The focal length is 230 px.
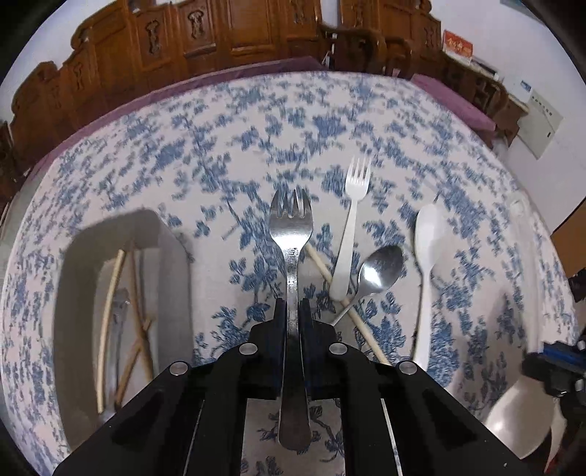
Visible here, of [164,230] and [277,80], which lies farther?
[277,80]

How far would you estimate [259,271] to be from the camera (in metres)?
0.180

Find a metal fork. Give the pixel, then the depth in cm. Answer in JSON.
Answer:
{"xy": [291, 227], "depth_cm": 16.4}

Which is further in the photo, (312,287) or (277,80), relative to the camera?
(277,80)

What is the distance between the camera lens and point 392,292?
17.0cm

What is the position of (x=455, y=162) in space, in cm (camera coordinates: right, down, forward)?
(25.5, -13.6, 26.5)

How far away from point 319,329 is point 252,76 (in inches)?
37.01

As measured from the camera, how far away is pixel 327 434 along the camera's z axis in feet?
0.388

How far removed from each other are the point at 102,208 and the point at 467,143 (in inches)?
24.39

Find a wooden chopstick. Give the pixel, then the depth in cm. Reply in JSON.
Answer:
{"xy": [365, 331], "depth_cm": 15.3}

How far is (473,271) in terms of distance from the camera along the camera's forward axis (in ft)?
0.582

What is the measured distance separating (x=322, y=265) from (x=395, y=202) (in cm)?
11.2

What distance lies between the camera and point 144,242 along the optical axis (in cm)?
17.7

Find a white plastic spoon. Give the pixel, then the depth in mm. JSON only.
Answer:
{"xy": [427, 256], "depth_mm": 184}

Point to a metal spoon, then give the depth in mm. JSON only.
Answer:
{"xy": [379, 267], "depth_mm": 159}

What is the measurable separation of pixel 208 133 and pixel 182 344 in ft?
0.929

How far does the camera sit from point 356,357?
2.92 inches

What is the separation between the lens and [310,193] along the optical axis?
22.0 cm

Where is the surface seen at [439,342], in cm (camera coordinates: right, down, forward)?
(12.3, 7.8, 14.7)

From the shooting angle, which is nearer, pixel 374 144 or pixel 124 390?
pixel 124 390

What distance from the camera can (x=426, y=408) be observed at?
4.6cm

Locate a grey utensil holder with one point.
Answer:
[73, 293]

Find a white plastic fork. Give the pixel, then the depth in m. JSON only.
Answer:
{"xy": [352, 220], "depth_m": 0.202}
